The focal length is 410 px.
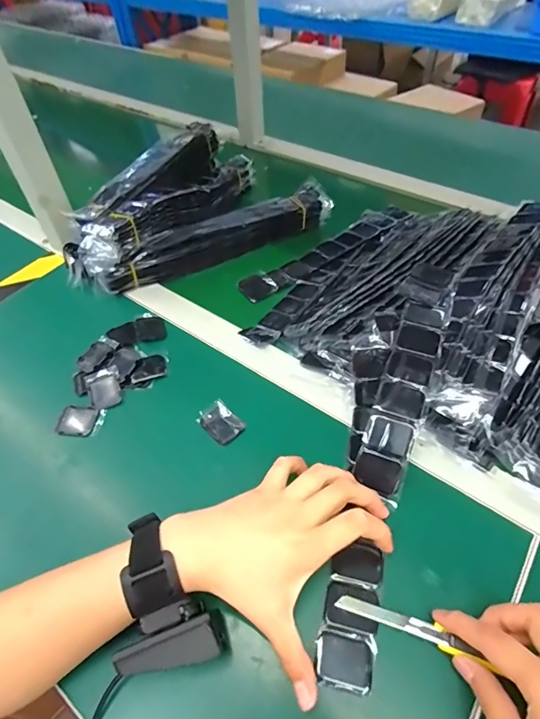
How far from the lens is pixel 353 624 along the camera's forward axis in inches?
11.95

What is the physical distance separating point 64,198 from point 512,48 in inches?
53.38

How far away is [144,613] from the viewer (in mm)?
273

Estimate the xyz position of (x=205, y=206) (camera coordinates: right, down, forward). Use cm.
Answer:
(-9.9, -23.5, 63.5)

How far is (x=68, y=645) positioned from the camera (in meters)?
0.277

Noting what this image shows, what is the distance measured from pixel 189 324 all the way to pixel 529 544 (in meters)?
0.403

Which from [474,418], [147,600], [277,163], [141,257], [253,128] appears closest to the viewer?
[147,600]

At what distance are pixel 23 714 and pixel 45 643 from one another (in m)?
0.505

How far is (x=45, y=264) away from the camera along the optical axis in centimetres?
60.8

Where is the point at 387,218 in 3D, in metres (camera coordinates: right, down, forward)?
(0.182, -0.219, 0.643)

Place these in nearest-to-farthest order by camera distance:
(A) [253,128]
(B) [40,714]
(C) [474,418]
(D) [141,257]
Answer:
(C) [474,418], (D) [141,257], (B) [40,714], (A) [253,128]

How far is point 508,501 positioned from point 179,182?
59.0 cm

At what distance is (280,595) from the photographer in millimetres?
284

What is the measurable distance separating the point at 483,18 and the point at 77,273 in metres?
1.299

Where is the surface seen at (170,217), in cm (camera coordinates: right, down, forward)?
(-13.7, -19.6, 57.0)

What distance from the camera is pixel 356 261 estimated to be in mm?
572

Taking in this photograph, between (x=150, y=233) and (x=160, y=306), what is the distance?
96 millimetres

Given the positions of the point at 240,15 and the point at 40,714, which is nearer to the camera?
the point at 40,714

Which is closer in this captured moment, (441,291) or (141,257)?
(441,291)

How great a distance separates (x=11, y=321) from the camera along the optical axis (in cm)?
57.3

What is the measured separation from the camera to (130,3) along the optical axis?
68.70 inches

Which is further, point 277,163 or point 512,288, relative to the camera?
point 277,163

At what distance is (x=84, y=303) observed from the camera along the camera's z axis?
0.636 meters
